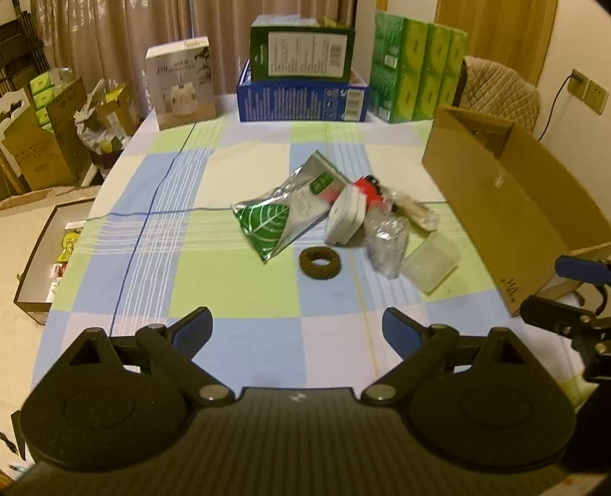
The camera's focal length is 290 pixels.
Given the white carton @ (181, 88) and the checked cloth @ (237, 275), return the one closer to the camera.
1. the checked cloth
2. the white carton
1
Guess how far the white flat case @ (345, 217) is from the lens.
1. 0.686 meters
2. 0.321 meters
2
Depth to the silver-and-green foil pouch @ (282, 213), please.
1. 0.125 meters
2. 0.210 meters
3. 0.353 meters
3
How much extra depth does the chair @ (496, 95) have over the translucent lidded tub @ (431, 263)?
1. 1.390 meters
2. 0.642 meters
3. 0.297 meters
3
